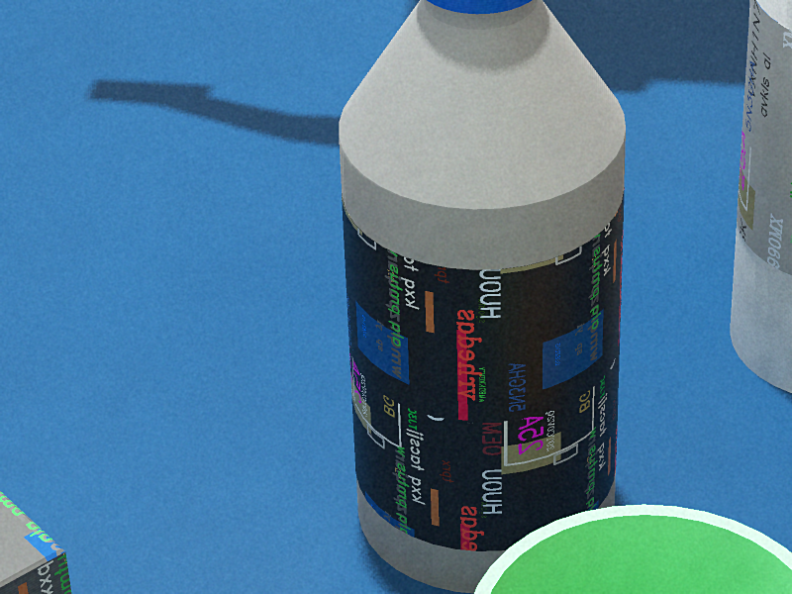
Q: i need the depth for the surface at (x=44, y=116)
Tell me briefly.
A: 0.851 metres, roughly.
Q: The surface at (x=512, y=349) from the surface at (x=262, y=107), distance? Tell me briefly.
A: 0.249 metres
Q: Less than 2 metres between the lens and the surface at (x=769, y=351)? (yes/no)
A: yes
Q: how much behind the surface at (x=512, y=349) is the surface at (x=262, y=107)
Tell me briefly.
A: Around 0.227 metres deeper.
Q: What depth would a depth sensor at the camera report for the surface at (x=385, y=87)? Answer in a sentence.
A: That's 0.608 metres.
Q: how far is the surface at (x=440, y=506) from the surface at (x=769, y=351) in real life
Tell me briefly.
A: 0.123 metres or so.
